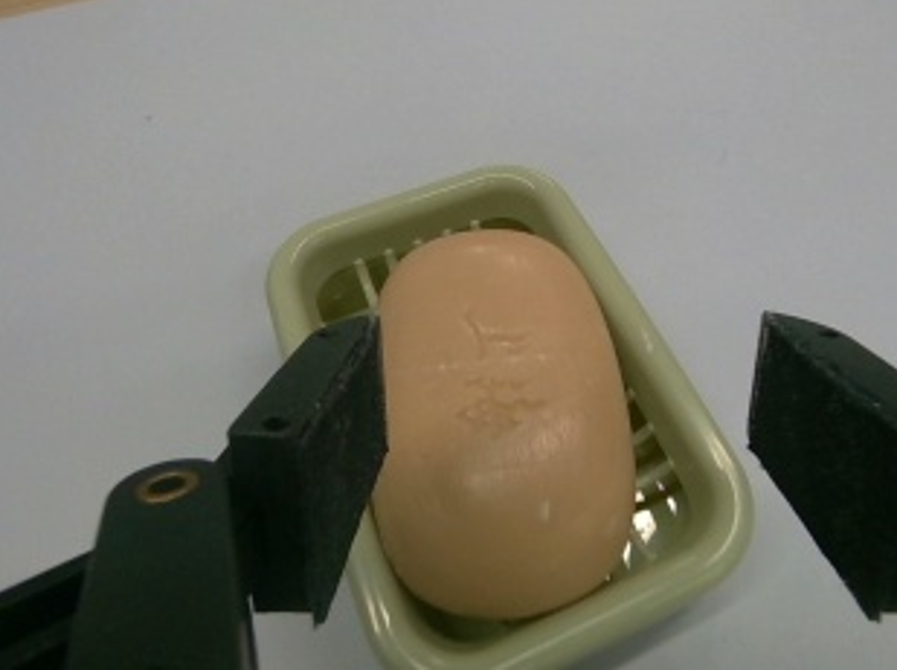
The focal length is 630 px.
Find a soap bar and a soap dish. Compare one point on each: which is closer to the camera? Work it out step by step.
Soap bar: pixel (503, 491), depth ≈ 12.1 cm
Soap dish: pixel (332, 262), depth ≈ 17.0 cm
Compare the depths: 12.1 < 17.0
Closer: soap bar
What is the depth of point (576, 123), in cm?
23.2
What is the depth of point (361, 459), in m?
0.084
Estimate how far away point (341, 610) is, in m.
0.148
